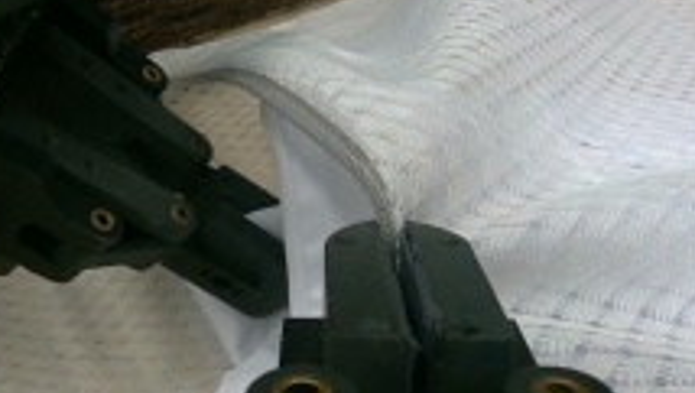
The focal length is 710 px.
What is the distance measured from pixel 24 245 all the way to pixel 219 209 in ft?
0.174

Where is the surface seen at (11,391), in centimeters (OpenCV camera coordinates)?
(-10.1, 5.8, 20.5)

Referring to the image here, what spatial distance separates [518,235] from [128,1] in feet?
0.567

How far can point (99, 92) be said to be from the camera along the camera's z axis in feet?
0.553

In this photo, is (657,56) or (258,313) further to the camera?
(657,56)

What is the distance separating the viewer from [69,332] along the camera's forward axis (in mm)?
219

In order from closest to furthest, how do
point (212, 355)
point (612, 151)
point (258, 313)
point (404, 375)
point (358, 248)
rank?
point (404, 375) < point (358, 248) < point (258, 313) < point (212, 355) < point (612, 151)

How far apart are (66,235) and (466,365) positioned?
0.314ft

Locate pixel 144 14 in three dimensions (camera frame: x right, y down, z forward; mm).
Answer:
(-81, -72, 283)

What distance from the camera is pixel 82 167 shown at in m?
0.147

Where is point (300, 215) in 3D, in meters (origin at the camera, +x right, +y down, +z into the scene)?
(-0.012, 0.005, 0.173)

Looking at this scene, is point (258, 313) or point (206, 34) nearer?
point (258, 313)

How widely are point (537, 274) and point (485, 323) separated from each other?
0.139 meters

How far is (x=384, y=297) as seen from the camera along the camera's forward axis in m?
0.086

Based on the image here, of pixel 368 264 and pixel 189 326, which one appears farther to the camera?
pixel 189 326

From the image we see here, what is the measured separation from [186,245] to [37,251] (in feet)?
0.117

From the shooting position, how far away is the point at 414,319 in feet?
0.293

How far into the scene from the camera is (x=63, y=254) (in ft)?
0.482

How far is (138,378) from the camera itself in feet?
0.696

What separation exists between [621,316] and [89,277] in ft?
0.558

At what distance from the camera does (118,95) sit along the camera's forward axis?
17.2 centimetres

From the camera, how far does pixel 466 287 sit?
8.8 cm

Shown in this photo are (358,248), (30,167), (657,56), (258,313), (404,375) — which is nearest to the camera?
(404,375)
